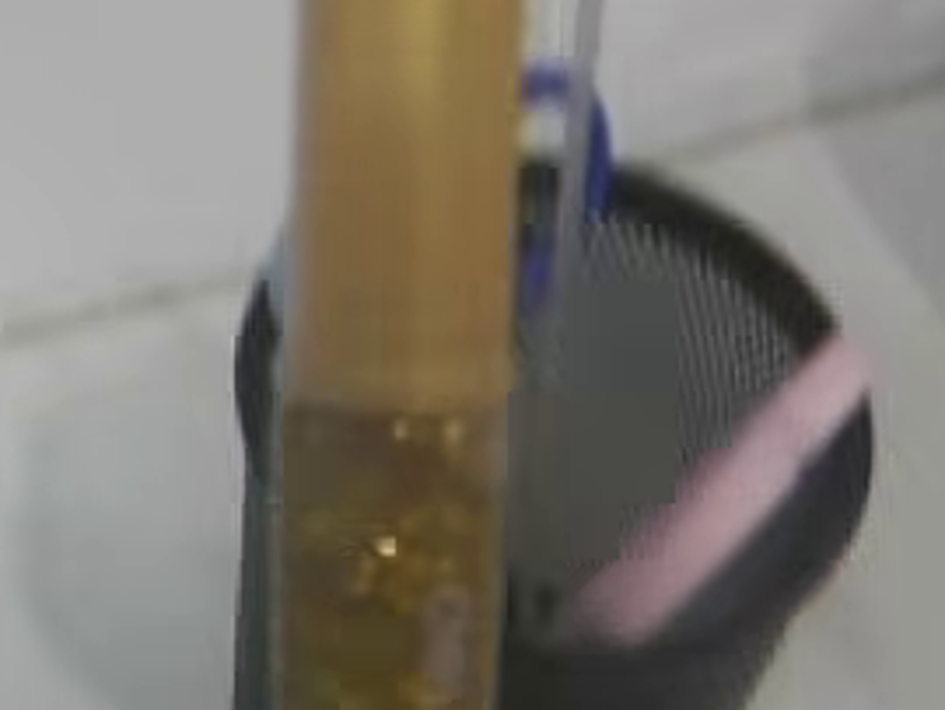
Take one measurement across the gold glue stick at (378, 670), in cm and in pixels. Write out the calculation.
Real span ≈ 1.3 cm
Edge pixels: (274, 667), (495, 675)
Span in pixels = sqrt((495 - 274)^2 + (675 - 667)^2) = 221 px
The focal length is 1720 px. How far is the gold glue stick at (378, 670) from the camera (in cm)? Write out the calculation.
Distance = focal length * real span / span in pixels = 1720 * 1.3 / 221 = 10.1 cm
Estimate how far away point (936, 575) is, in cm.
36.5
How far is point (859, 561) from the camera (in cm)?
36.5
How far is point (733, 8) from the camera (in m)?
0.472
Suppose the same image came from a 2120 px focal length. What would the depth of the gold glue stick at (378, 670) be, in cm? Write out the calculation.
Distance = focal length * real span / span in pixels = 2120 * 1.3 / 221 = 12.5 cm
